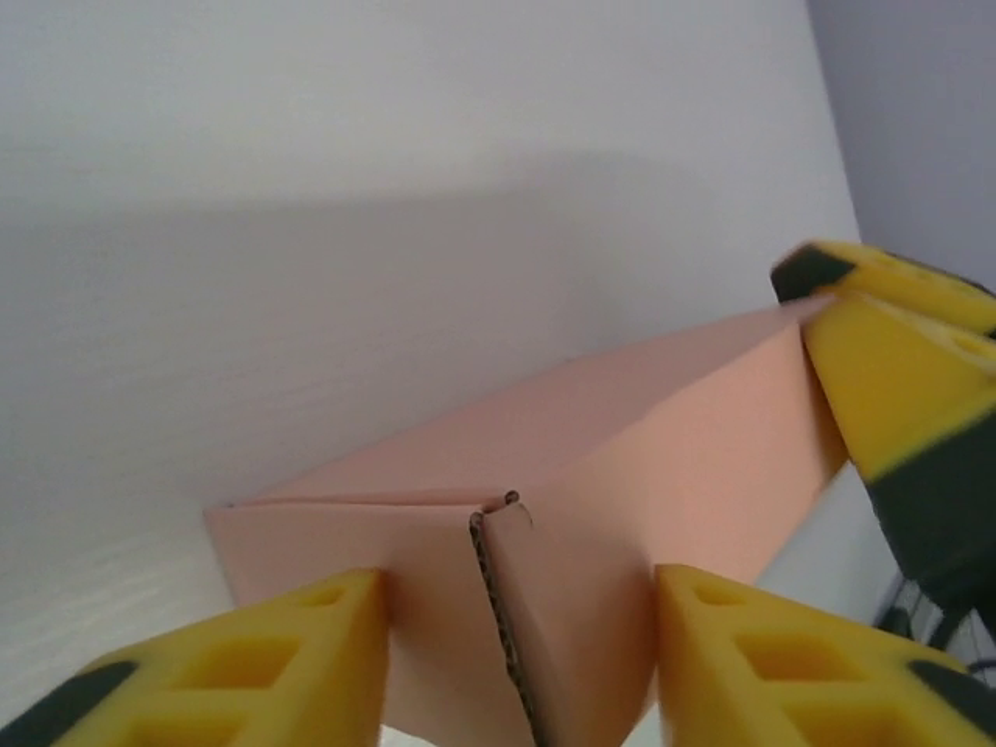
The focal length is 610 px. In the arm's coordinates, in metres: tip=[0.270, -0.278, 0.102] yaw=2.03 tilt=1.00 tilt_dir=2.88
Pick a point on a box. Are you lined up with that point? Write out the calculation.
Box: at (623, 452)
Going straight down, the gripper lands at: (505, 599)
Gap right in the picture ≈ 0.011 m
Gap up in the picture ≈ 0.022 m
Picture right, in the arm's axes = (cos(yaw), sin(yaw)) = (cos(2.03), sin(2.03)) = (-0.443, 0.896)
Picture up, in the arm's axes = (-sin(yaw), cos(yaw)) = (-0.896, -0.443)
Move = gap right × picture right + gap up × picture up = 0.011 × (-0.443, 0.896) + 0.022 × (-0.896, -0.443) = (-0.025, 0.000) m
Target = tip + move = (0.270, -0.278) + (-0.025, 0.000) = (0.245, -0.278) m
Distance to move = √((-0.025)² + 0.000²) = 0.025 m
Lined up (within 0.02 m)? 0.025 ≥ 0.02, so no
